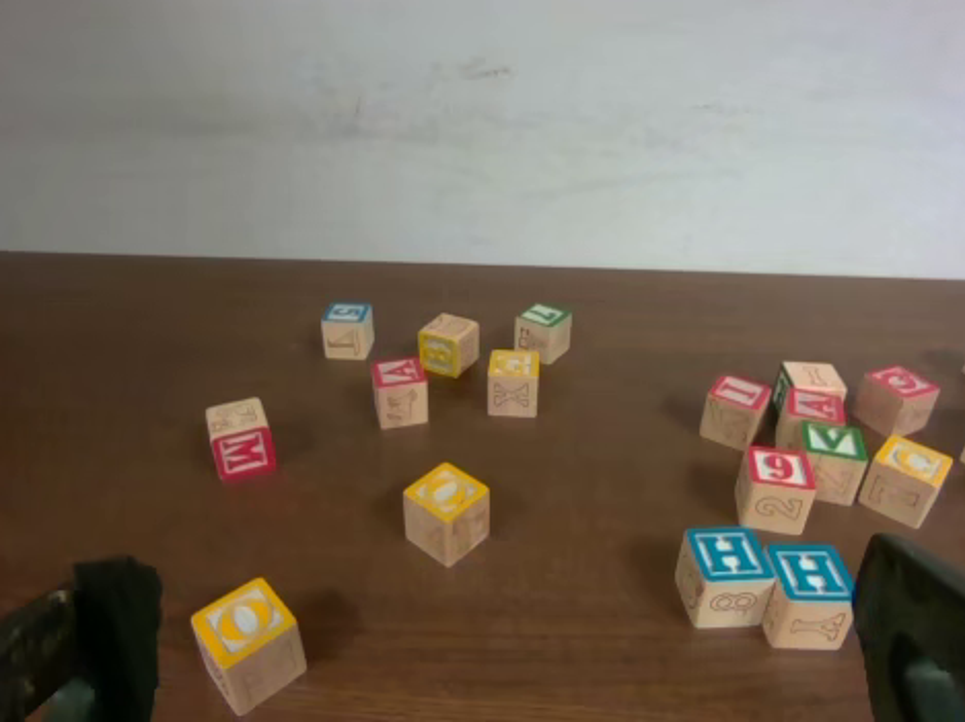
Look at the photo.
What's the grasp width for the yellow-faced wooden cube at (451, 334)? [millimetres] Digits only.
41

